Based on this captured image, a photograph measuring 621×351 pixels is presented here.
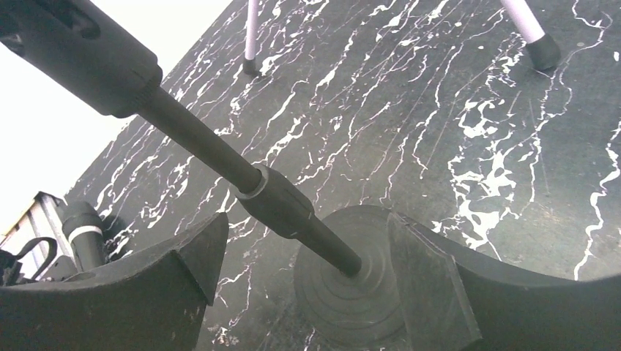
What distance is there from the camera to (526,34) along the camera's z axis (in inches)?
10.19

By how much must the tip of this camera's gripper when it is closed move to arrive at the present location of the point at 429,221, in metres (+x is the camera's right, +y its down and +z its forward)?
(0.095, 0.014, 0.101)

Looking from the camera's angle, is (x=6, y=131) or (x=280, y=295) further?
(x=6, y=131)

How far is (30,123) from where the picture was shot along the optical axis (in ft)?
1.791

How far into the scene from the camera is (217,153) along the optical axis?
0.127 meters

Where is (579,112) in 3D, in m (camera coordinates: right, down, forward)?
(0.205, -0.050, 0.240)

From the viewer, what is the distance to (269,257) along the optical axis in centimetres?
30.0

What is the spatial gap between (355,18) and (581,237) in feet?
1.198

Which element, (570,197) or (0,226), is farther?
(0,226)

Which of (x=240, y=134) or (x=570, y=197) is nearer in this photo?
(x=570, y=197)

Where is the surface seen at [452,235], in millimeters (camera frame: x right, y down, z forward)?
(106, 42, 237)

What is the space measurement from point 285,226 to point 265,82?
1.095ft

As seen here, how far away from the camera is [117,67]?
0.097m

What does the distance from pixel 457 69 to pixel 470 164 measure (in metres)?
0.112

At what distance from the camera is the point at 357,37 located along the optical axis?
41.0cm

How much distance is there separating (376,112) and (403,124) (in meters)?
0.036

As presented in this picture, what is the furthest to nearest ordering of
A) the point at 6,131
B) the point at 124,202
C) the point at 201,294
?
the point at 6,131 > the point at 124,202 > the point at 201,294

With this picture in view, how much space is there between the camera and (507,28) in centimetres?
31.1

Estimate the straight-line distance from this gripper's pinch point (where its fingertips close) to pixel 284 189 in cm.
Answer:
1.9

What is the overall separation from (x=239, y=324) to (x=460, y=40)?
0.354 m

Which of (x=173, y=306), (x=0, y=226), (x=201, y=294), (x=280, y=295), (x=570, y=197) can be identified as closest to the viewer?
(x=173, y=306)

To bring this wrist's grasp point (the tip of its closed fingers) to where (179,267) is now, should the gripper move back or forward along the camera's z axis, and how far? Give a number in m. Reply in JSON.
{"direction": "back", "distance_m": 0.055}

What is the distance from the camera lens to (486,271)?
7.6 centimetres

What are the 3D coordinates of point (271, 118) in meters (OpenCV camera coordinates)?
(-0.051, -0.077, 0.405)

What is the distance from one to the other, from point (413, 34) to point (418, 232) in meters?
0.327

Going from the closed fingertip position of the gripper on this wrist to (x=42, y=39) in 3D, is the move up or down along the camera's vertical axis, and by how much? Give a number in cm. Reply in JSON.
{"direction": "up", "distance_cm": 5.8}

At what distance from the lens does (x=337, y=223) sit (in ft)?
0.934
